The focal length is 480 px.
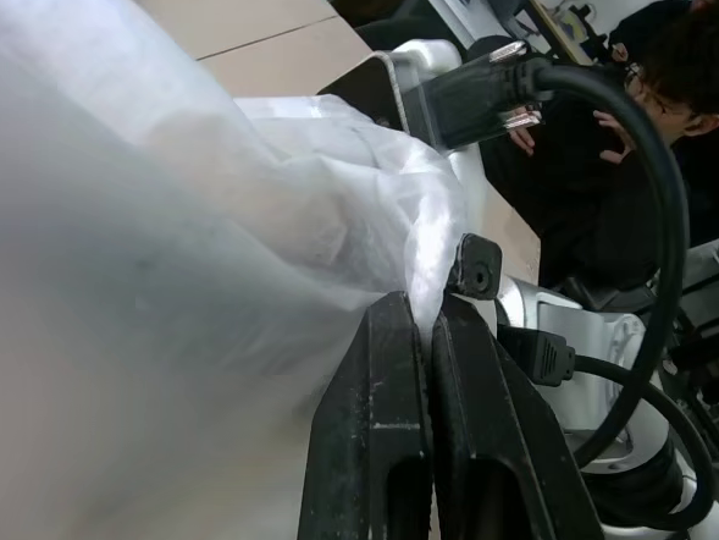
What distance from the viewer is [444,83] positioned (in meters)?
0.14

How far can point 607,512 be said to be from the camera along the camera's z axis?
9.38 inches

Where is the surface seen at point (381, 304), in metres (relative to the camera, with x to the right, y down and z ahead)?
(0.004, 0.006, 0.080)

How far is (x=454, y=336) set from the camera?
2.87 inches

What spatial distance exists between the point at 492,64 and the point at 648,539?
0.26 metres

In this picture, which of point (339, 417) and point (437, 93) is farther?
point (437, 93)

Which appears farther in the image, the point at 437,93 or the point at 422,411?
the point at 437,93

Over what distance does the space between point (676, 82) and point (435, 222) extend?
1.00 meters

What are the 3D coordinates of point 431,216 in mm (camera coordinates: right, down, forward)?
(13, -10, 89)

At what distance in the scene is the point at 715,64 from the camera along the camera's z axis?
829 millimetres

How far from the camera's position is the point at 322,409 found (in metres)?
0.07

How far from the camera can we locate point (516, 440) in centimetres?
5.9

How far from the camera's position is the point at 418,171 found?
0.10 m

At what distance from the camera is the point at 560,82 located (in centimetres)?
10.8

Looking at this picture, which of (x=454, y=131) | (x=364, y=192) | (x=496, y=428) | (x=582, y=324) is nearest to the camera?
(x=496, y=428)

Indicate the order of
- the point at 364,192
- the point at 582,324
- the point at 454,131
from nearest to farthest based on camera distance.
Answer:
the point at 364,192 < the point at 454,131 < the point at 582,324

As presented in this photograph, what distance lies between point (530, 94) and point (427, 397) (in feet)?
0.28

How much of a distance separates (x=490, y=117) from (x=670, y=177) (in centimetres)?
4.6

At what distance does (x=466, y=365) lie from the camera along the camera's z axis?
0.07m

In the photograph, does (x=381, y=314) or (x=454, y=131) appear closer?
(x=381, y=314)

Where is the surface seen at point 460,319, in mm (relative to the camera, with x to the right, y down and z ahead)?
(16, 8, 76)

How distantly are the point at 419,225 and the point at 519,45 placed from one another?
0.221 feet

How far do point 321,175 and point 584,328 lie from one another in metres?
0.17
